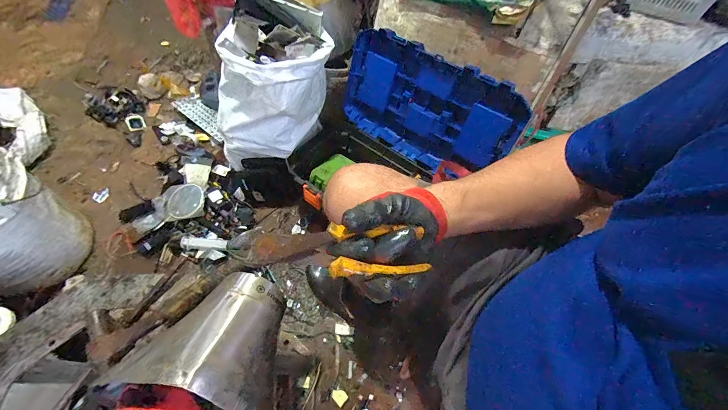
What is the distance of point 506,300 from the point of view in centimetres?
39.4

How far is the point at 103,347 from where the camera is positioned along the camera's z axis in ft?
1.409

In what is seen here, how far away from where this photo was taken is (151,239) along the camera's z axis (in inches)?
35.79

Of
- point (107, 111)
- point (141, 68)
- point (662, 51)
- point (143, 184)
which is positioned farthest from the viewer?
point (141, 68)

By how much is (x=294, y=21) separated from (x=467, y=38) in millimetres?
426

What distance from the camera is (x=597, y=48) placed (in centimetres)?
70.7

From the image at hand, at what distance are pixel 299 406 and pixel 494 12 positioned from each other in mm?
942

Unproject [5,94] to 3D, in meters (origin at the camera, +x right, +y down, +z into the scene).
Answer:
(-1.203, -0.370, 1.036)

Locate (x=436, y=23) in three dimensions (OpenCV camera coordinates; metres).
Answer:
(0.177, -0.441, 0.751)

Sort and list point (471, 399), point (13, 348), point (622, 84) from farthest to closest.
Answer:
1. point (622, 84)
2. point (13, 348)
3. point (471, 399)

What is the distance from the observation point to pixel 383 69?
0.832 metres

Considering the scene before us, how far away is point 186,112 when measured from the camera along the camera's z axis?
1.162 meters

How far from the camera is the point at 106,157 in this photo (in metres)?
1.056

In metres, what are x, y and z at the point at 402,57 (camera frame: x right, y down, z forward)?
(0.098, -0.371, 0.775)

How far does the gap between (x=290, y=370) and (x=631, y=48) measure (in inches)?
41.95

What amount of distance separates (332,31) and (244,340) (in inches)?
32.61

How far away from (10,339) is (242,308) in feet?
1.262

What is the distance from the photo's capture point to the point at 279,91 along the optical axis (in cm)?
70.4

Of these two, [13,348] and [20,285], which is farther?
[20,285]

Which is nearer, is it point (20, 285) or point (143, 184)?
point (20, 285)

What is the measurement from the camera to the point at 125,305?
47.4cm

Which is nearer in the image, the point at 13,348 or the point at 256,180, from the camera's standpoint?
the point at 13,348

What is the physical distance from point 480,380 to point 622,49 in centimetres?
78.8
